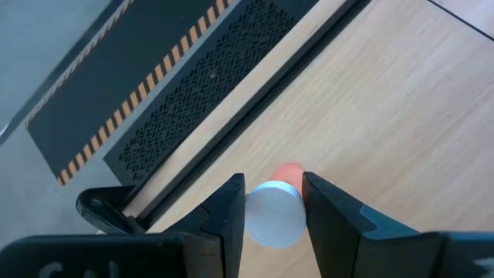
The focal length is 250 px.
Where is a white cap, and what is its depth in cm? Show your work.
Position in the image: (275, 208)
Edges: (275, 181), (275, 247)
Apparent size = 247 - 181 = 66 px
Physical size ≈ 2.7 cm
Depth = focal length * physical size / apparent size = 250 * 2.7 / 66 = 10.2 cm
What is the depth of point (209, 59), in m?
0.563
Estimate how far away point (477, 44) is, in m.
0.143
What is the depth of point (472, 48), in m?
0.143
